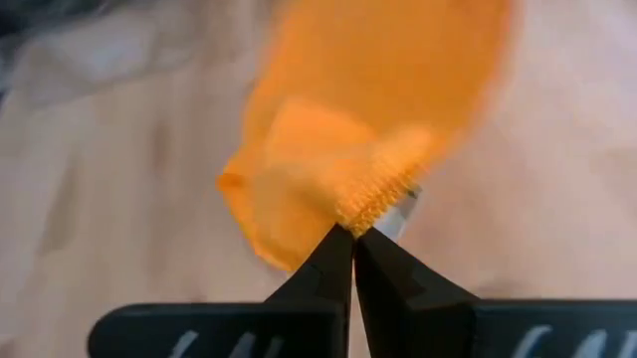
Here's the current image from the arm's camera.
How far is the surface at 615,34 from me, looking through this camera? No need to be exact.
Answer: about 28 cm
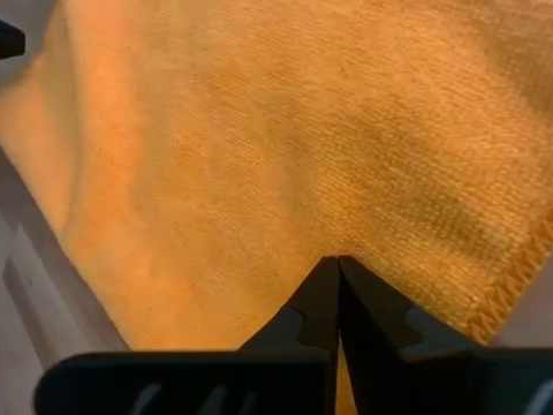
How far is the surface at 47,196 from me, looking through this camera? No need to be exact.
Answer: about 19 cm
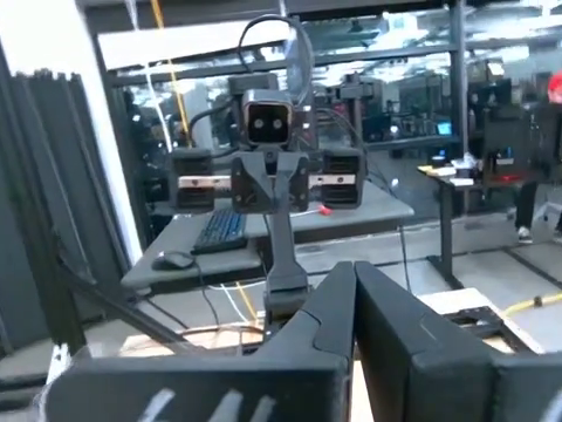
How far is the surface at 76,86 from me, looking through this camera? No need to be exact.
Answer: about 314 cm
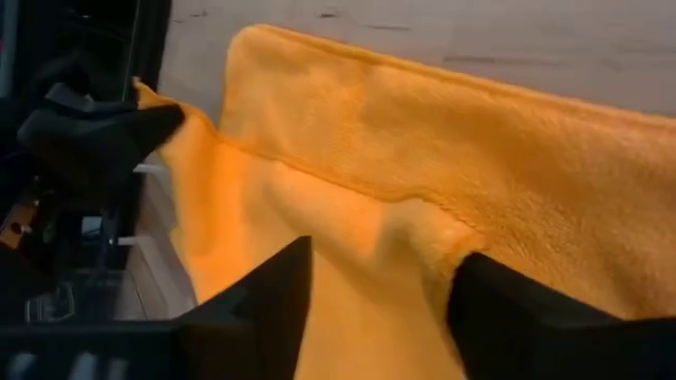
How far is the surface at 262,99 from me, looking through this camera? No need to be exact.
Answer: about 22 cm
